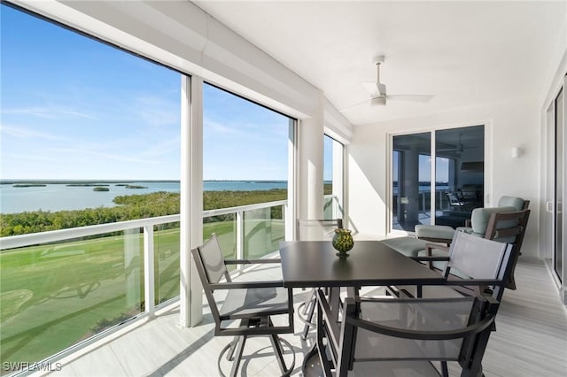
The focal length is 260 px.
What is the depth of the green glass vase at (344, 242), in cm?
187.4
